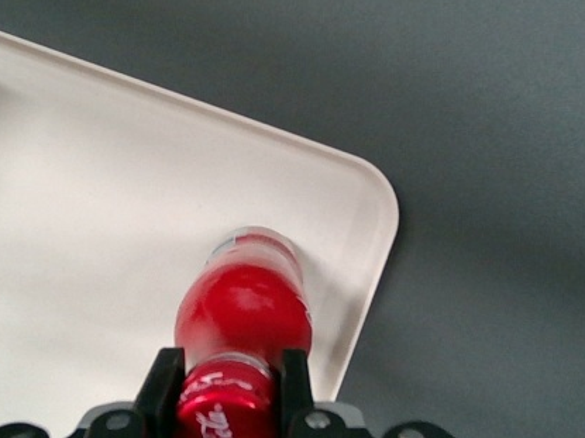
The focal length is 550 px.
Q: Which is closer to where the photo was taken from, the tray at (55,262) or the bottle at (240,318)?
A: The bottle is the nearer one.
Q: Depth estimate for point (343,80), please.
A: 32.2 cm from the camera.
Q: How far is point (470,199) from where the picture was taken?
A: Roughly 31.9 cm.
Q: What's the camera depth reading for point (495,100)?
A: 32.1 cm.
Q: What's the distance to point (107,158) from the camera position?
A: 32.2 cm, roughly.
Q: Distance of point (433,168) from the lens?
A: I'd estimate 32.0 cm.
Q: How far does the camera sit from point (368,421)?
A: I'd estimate 31.5 cm.
